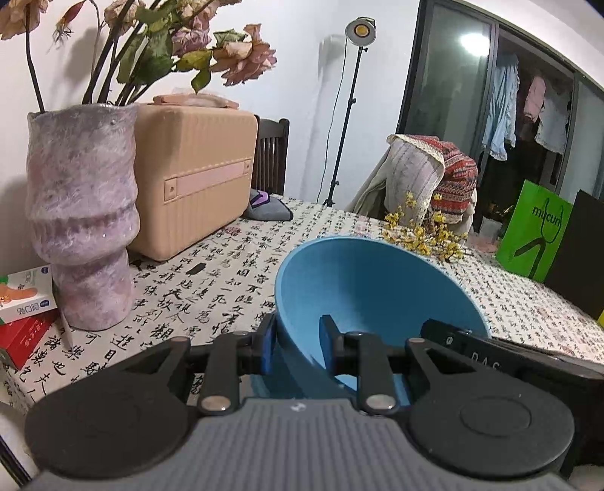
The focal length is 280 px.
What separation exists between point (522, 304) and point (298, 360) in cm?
67.6

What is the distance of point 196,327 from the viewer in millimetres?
317

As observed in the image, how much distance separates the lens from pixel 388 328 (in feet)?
0.728

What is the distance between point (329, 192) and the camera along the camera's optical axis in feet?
6.408

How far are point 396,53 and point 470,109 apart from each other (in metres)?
0.741

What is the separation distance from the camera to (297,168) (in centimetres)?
185.9

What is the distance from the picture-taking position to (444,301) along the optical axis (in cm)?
19.7

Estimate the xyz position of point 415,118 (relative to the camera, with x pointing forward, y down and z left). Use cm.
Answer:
(189.7, -103.4, -89.5)

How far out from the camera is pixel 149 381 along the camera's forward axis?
0.202 feet

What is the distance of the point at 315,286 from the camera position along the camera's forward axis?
0.207 meters

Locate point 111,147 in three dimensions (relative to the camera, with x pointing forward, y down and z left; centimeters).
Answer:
(20.4, -9.5, 17.3)

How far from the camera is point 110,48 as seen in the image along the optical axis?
146mm

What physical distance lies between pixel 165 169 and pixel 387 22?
2.124m

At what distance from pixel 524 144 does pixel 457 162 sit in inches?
88.75

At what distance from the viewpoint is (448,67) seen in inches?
65.10

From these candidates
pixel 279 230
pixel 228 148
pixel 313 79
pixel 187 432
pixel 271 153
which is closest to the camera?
pixel 187 432

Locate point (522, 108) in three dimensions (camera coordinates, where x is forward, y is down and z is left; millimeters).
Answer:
(1945, -1479, -2301)

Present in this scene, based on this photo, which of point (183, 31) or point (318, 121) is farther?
point (318, 121)

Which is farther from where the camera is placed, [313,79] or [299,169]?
[299,169]

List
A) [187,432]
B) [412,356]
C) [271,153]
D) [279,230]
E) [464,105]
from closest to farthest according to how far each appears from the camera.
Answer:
[187,432] < [412,356] < [279,230] < [271,153] < [464,105]

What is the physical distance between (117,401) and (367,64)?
2.139 meters

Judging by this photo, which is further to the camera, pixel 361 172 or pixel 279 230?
pixel 361 172

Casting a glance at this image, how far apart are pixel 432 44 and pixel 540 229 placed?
6.166 ft
